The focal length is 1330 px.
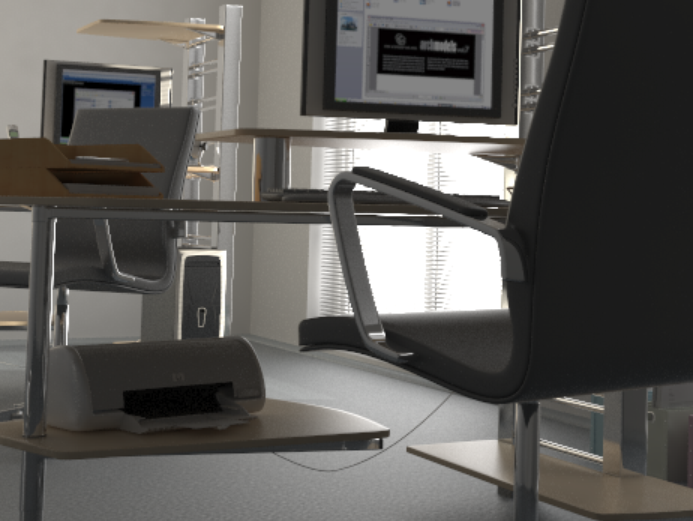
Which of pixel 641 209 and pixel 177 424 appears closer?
pixel 641 209

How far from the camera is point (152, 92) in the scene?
18.5ft

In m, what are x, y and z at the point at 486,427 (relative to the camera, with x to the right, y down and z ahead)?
(0.48, 0.57, 4.58)

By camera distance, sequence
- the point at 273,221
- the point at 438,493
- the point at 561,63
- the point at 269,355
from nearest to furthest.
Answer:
the point at 561,63, the point at 273,221, the point at 438,493, the point at 269,355

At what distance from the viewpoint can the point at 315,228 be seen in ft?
22.5

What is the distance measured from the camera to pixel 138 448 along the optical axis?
252 centimetres

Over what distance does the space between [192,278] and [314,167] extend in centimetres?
176

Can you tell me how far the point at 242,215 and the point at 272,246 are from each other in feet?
15.5

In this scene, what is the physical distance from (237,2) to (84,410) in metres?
5.15

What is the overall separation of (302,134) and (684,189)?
104 cm

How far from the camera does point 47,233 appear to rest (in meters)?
2.60

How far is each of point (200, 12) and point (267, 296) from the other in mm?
1611

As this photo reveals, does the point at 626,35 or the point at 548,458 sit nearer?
the point at 626,35

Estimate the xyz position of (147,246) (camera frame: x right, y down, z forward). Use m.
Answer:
(-0.62, -0.05, 4.29)

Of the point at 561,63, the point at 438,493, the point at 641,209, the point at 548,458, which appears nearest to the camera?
the point at 561,63

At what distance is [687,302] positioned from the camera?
2036 millimetres

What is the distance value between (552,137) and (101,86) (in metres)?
4.01

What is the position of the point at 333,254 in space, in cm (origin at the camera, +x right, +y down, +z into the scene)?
(-6, -3, 676)

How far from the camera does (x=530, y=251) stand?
183cm

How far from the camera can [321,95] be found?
9.92 ft

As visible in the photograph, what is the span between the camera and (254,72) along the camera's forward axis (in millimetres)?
7545

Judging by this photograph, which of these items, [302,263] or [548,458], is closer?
[548,458]

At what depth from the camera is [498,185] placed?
526cm
